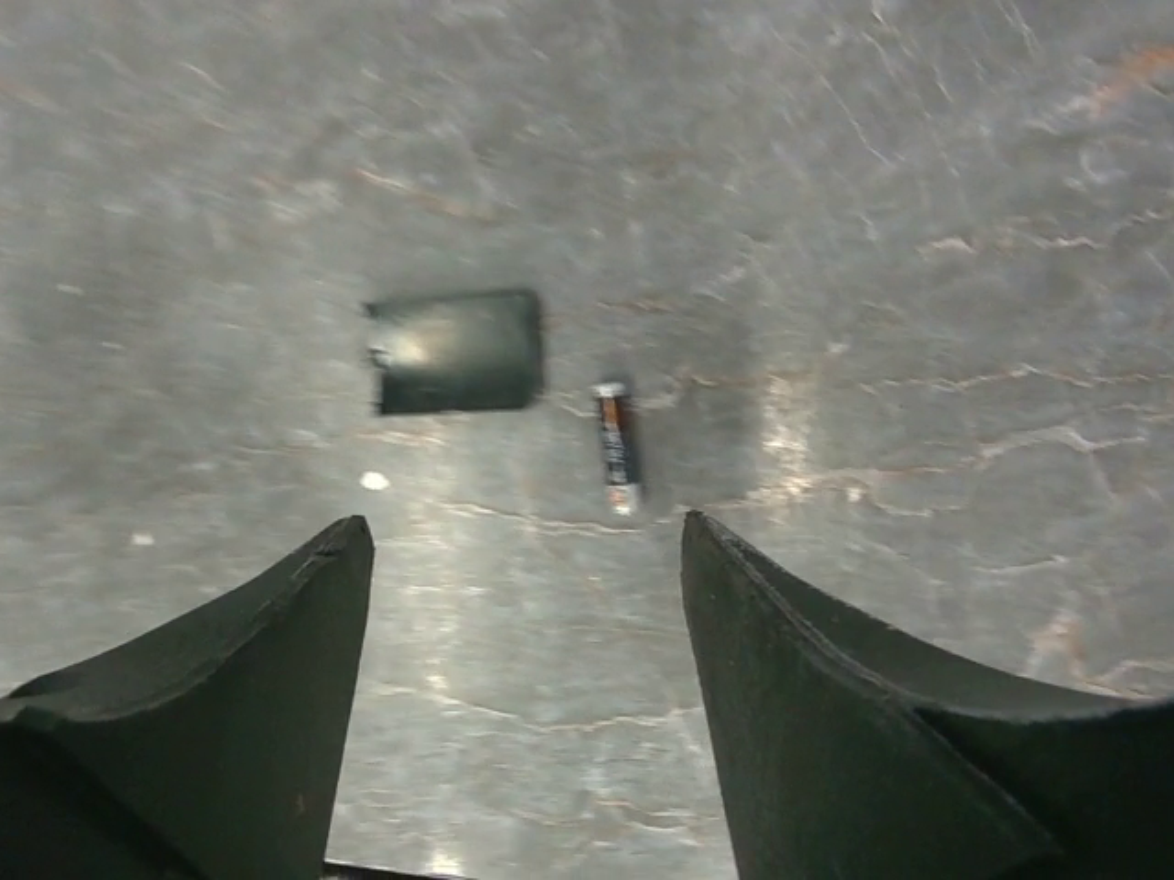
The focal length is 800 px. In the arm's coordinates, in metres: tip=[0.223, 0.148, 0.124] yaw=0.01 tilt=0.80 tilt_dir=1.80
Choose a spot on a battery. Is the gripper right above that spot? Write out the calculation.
Battery: at (613, 402)
Spot straight below the gripper: (603, 458)
Gap right in the image: about 0.003 m
Gap up in the image: about 0.019 m
Image right, in the arm's axes = (cos(yaw), sin(yaw)) = (cos(0.01), sin(0.01)) = (1.000, 0.010)
Image up, in the arm's axes = (-sin(yaw), cos(yaw)) = (-0.010, 1.000)
Move = gap right * image right + gap up * image up = 0.003 * (1.000, 0.010) + 0.019 * (-0.010, 1.000) = (0.003, 0.019) m
New position = tip + move = (0.223, 0.148) + (0.003, 0.019) = (0.226, 0.167) m
Distance to move = sqrt(0.003^2 + 0.019^2) = 0.019 m
Lined up (within 0.02 m)? 0.019 < 0.02, so yes
